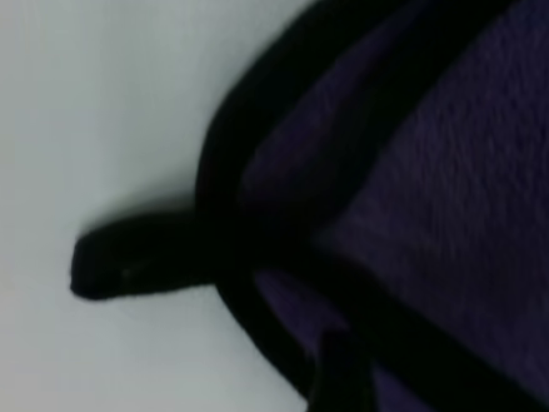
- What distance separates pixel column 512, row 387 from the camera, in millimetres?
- 156 mm.
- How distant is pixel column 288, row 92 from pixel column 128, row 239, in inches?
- 1.7 in
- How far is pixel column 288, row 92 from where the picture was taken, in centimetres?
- That's 13.6 cm.
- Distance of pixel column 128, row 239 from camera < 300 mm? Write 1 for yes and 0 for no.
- 1
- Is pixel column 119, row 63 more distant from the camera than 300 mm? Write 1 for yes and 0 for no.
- 0
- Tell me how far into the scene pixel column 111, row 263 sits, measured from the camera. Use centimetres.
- Looks like 14.8 cm.
